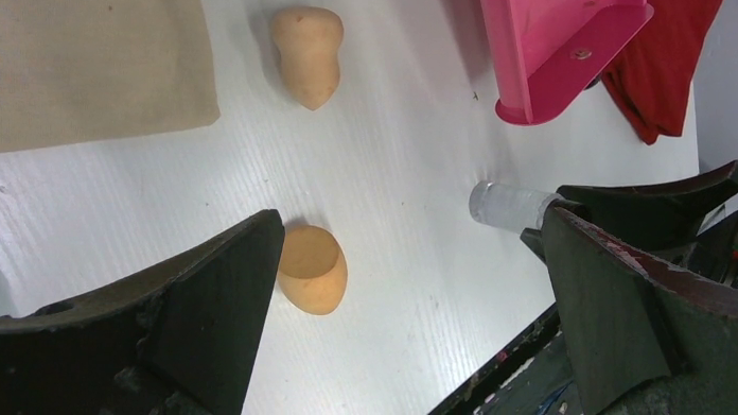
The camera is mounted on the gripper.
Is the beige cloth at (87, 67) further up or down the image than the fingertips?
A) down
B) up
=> B) up
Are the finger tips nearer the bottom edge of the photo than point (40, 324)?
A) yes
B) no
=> B) no
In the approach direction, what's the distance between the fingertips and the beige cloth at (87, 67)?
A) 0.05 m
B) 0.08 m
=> B) 0.08 m
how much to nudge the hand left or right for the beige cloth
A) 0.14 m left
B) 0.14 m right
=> A) 0.14 m left
